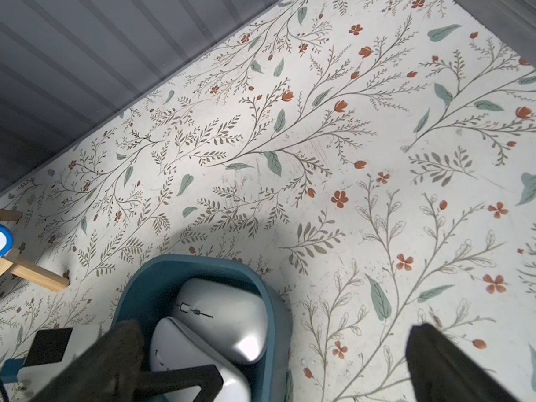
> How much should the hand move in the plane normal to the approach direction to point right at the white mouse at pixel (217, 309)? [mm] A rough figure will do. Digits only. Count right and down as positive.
-57, 145
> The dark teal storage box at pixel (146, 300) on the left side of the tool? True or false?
True.
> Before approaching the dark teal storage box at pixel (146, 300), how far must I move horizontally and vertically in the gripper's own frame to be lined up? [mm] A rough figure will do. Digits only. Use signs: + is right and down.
-132, 153
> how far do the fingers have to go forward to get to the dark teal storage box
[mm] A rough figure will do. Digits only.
147
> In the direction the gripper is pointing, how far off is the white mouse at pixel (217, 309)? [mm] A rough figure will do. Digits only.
131
